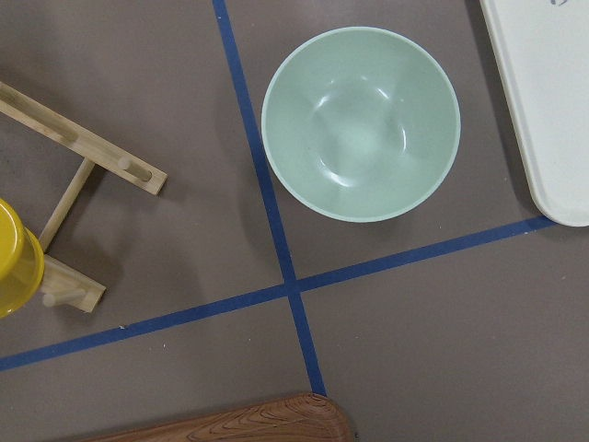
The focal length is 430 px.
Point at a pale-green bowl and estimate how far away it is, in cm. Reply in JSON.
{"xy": [361, 114], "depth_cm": 33.2}
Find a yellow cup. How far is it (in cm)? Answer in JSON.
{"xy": [21, 252], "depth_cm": 25.5}
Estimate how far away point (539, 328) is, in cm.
33.5
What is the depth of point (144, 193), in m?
0.342
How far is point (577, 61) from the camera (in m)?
0.344
